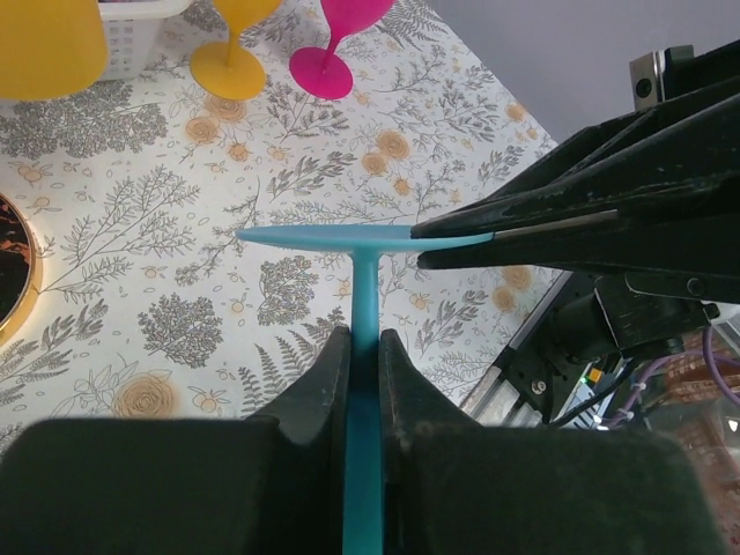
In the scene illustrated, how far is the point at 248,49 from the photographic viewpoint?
1.578ft

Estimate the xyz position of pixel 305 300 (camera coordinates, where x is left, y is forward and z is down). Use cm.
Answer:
(5.9, 39.8, 1.5)

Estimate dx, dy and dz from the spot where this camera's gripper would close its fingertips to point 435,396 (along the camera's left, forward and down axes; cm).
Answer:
(-1.6, -5.9, 0.4)

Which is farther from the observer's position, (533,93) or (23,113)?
(533,93)

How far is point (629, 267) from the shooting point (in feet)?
0.380

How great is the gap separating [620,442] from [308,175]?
17.36 inches

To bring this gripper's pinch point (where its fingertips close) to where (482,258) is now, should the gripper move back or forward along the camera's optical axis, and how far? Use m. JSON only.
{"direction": "back", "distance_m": 0.025}

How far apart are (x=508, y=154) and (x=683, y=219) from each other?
51.6 centimetres

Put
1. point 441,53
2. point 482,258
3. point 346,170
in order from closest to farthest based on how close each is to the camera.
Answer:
point 482,258 < point 346,170 < point 441,53

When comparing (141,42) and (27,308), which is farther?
(141,42)

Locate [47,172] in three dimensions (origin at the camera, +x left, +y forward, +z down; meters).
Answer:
(0.258, 0.353, -0.088)

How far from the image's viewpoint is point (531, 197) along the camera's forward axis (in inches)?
4.52

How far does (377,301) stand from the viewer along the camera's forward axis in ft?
0.454

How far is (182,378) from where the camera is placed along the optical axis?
33.6 cm

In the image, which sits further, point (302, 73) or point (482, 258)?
point (302, 73)

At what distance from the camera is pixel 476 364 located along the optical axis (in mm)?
443

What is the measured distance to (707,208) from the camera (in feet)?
0.331

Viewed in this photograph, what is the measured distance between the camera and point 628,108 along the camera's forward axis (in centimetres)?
60.1

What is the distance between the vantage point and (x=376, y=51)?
1.838ft

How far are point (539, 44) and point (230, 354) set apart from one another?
0.591 metres

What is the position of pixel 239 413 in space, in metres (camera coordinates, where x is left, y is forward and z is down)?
(0.101, 0.343, 0.099)

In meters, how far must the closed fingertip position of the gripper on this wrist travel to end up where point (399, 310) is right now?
0.284

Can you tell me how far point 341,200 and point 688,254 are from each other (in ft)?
1.230

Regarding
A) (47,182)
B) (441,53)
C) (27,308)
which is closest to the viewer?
(27,308)

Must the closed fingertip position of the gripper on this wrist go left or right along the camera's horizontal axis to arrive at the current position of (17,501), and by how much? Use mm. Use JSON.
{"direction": "left", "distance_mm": 21}

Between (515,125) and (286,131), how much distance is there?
0.329 meters

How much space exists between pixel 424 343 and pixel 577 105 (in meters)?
0.452
